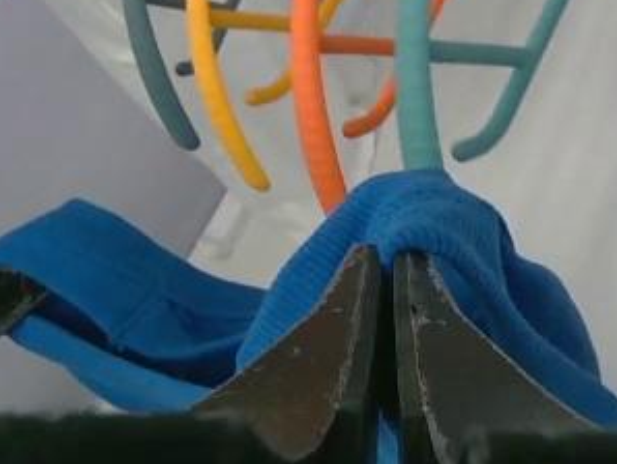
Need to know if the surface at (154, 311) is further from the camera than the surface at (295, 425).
yes
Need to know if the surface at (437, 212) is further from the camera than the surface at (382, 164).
no
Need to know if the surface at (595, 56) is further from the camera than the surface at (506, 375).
yes
